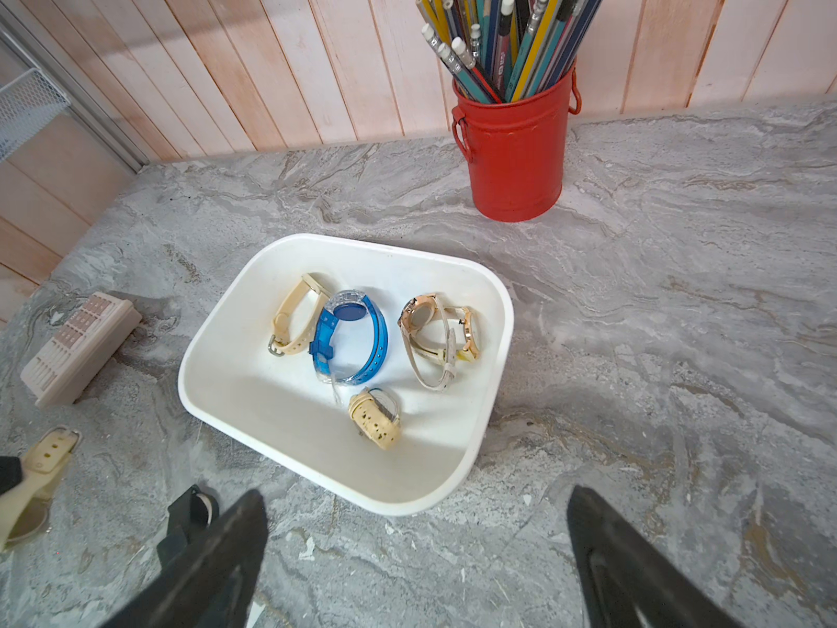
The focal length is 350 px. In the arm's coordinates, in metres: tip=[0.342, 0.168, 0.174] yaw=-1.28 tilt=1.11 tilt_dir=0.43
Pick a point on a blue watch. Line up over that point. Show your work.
Blue watch: pixel (349, 304)
Spot straight below the gripper: (492, 552)
Offset right in the image ~ -0.104 m
Offset up in the image ~ 0.174 m
Image right, in the arm's axes = (cos(yaw), sin(yaw)) = (cos(-1.28), sin(-1.28)) = (0.287, -0.958)
Image up, in the arm's axes = (-sin(yaw), cos(yaw)) = (0.958, 0.287)
Move = offset right * image right + offset up * image up = -0.104 * (0.287, -0.958) + 0.174 * (0.958, 0.287) = (0.137, 0.150) m
New position = tip + move = (0.342, 0.168) + (0.137, 0.150) = (0.479, 0.318) m
Length of the move = sqrt(0.137**2 + 0.150**2) = 0.203 m
Lined up already (within 0.02 m)? 0.203 >= 0.02, so no
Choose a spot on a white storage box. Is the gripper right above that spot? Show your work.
White storage box: pixel (259, 395)
Spot straight below the gripper: (492, 552)
Offset right in the image ~ -0.196 m
Offset up in the image ~ 0.112 m
Image right, in the arm's axes = (cos(yaw), sin(yaw)) = (cos(-1.28), sin(-1.28)) = (0.287, -0.958)
Image up, in the arm's axes = (-sin(yaw), cos(yaw)) = (0.958, 0.287)
Move = offset right * image right + offset up * image up = -0.196 * (0.287, -0.958) + 0.112 * (0.958, 0.287) = (0.051, 0.220) m
New position = tip + move = (0.342, 0.168) + (0.051, 0.220) = (0.393, 0.388) m
Length of the move = sqrt(0.051**2 + 0.220**2) = 0.226 m
Lined up (within 0.02 m)? 0.226 >= 0.02, so no
